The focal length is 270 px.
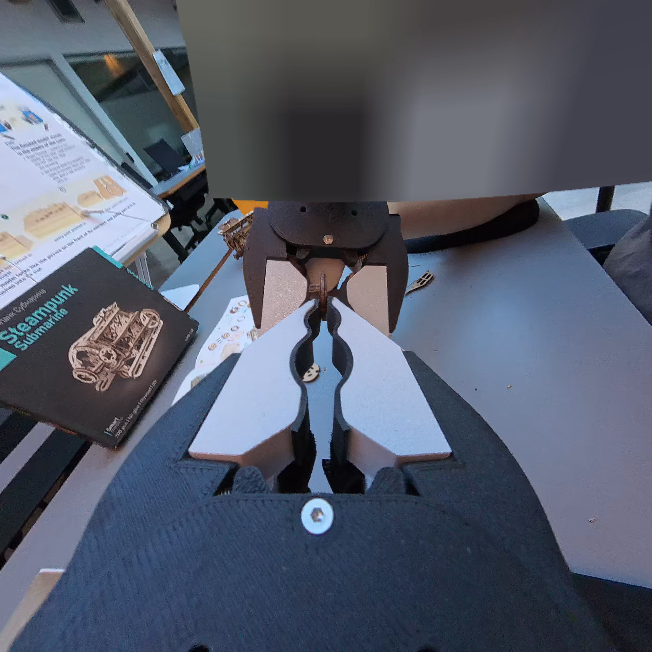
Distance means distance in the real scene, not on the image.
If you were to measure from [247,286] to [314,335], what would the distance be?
58 mm

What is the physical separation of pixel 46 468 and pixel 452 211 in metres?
0.593

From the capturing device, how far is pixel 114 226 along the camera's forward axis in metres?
0.438

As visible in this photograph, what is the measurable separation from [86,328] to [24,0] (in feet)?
20.000

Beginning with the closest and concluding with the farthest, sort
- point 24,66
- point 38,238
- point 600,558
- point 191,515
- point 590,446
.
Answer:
1. point 191,515
2. point 600,558
3. point 590,446
4. point 38,238
5. point 24,66

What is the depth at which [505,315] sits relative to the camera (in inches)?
10.40

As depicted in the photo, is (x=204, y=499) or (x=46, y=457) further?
(x=46, y=457)

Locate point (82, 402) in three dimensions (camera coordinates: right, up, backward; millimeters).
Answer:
(-271, -86, -304)

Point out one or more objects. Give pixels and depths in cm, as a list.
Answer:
- small round wooden disc [322, 290]: 14.7 cm
- black model box [88, 345]: 32.2 cm
- wooden scrap [420, 282]: 33.7 cm
- grey table [511, 352]: 23.7 cm
- instruction booklet [52, 176]: 40.0 cm
- part-built wooden model [236, 236]: 53.6 cm

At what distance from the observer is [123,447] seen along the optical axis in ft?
1.078

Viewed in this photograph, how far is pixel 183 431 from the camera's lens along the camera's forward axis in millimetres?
70

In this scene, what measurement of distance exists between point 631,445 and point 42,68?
6202 millimetres

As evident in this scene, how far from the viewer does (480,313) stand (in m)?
0.277

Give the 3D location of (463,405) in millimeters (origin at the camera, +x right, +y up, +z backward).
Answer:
(38, -22, -76)

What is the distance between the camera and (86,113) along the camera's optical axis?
13.073ft

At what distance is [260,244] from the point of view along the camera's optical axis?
0.161m

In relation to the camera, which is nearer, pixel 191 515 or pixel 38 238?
pixel 191 515

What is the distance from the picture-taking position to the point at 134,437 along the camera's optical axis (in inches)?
13.08
